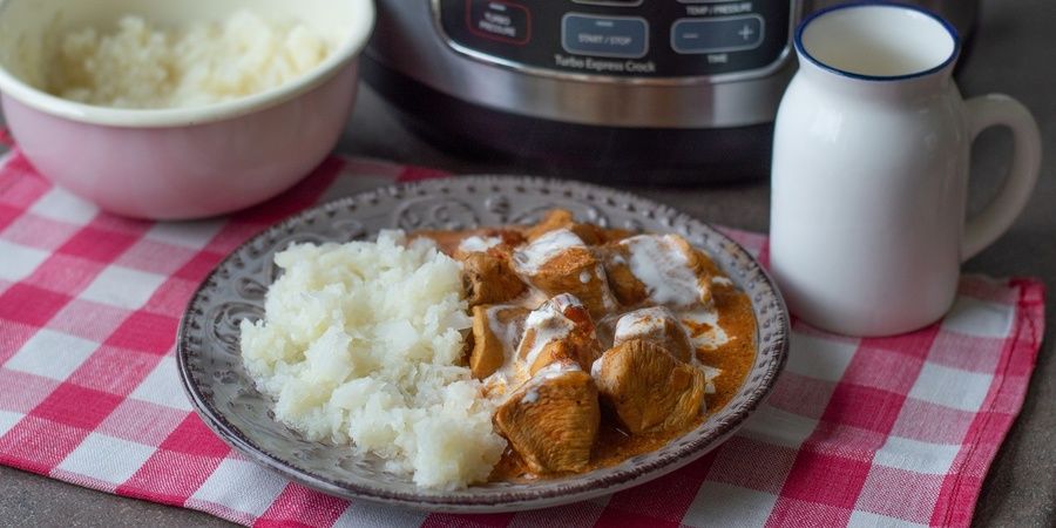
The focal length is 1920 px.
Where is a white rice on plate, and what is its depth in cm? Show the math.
Position in the image: (377, 358)
Opposite edges: (281, 252), (485, 478)
Apparent size = √((485 - 281)² + (478 - 252)²) = 304 px
Actual size ≈ 12.6 cm
Depth = focal length × actual size / apparent size = 1920 × 12.6 / 304 = 79.6 cm
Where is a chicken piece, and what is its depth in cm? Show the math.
Position in the image: (649, 387)
Opposite edges: (595, 363), (702, 411)
Apparent size = √((702 - 595)² + (411 - 363)²) = 117 px
Actual size ≈ 4.7 cm
Depth = focal length × actual size / apparent size = 1920 × 4.7 / 117 = 77.1 cm
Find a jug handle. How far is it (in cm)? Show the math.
Position in the image: (1015, 176)
Opposite edges: (992, 243), (1012, 99)
Apparent size = √((1012 - 992)² + (243 - 99)²) = 145 px
Actual size ≈ 6.6 cm
Depth = focal length × actual size / apparent size = 1920 × 6.6 / 145 = 87.4 cm
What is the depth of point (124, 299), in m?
0.910
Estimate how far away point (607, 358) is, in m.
0.770
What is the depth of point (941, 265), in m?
0.859
